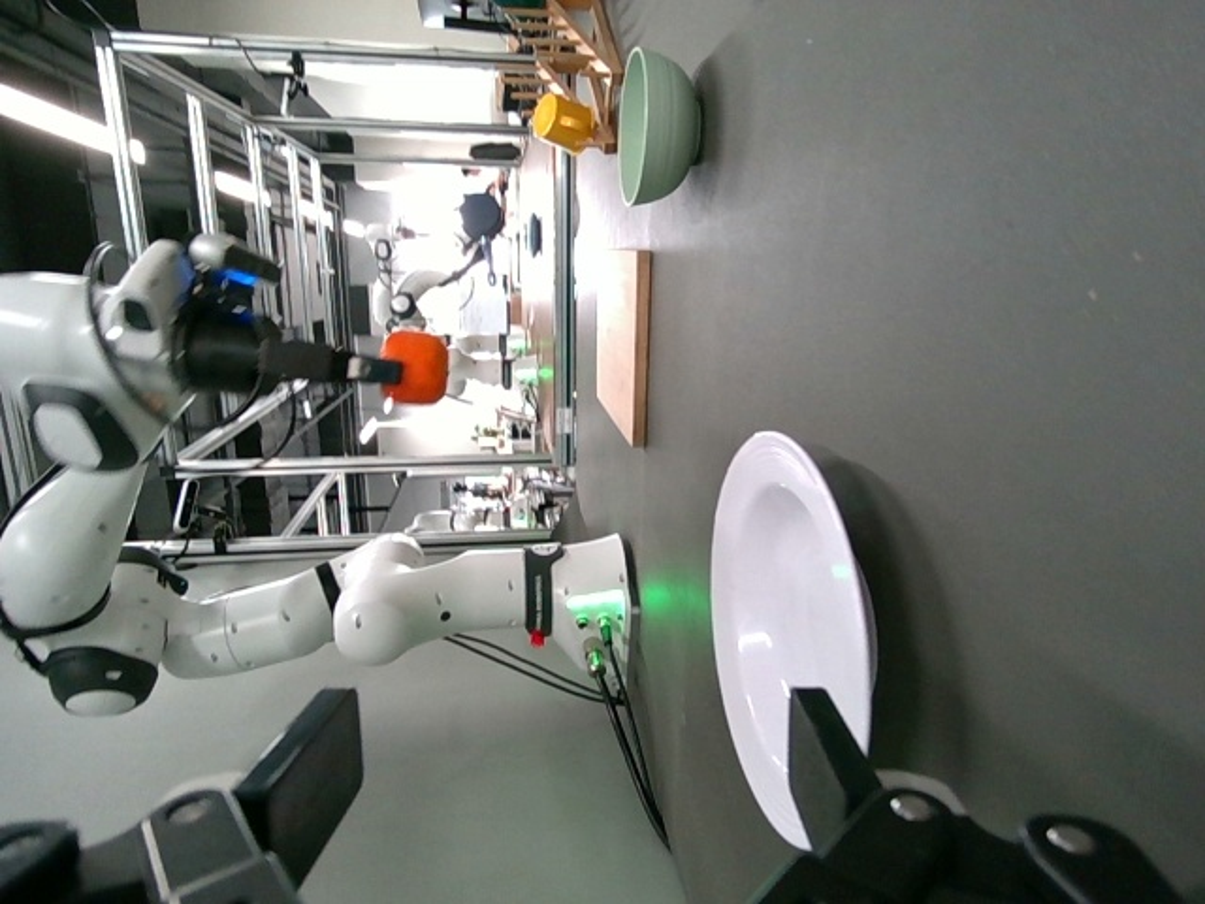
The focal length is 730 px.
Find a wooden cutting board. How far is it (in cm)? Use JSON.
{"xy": [626, 272], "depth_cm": 93.3}
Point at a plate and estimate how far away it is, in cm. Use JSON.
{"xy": [793, 622], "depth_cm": 43.8}
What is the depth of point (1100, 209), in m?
0.22
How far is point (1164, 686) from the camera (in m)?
0.20
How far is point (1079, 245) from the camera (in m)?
0.23
